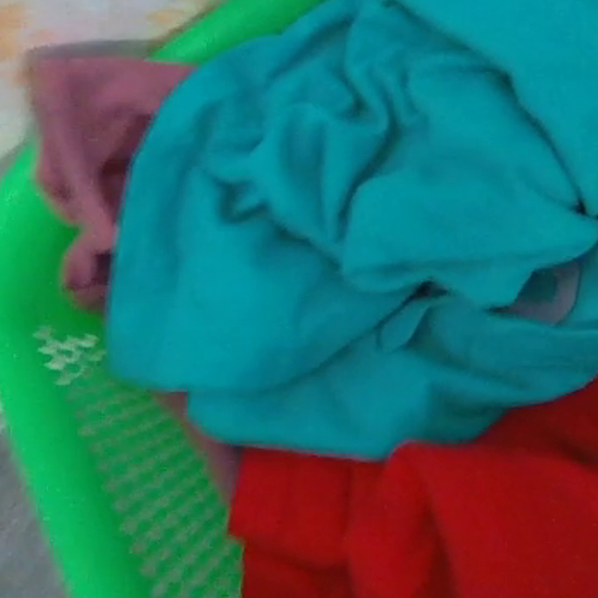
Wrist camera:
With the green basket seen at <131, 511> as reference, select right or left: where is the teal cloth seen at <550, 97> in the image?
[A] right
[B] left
A
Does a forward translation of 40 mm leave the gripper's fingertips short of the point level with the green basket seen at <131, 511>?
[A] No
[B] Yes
B
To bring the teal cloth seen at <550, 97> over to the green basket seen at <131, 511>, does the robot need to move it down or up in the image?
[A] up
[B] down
B
